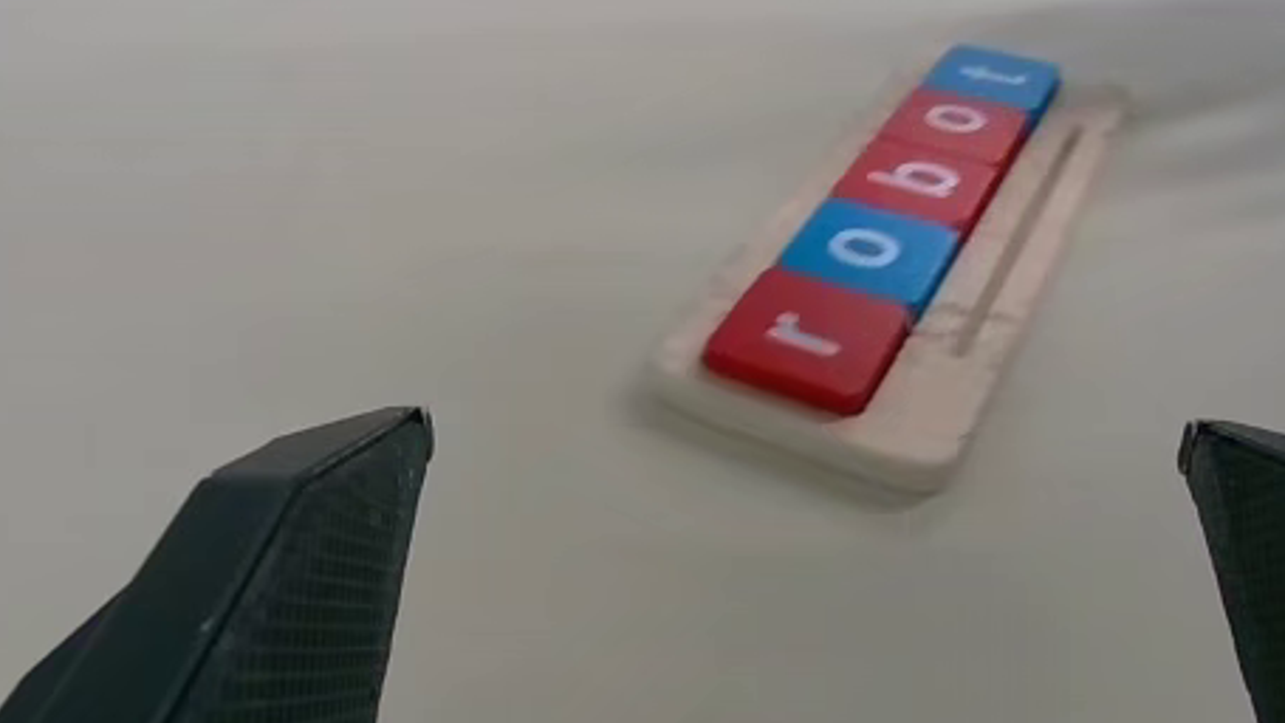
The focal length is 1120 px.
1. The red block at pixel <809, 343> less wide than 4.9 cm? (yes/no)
yes
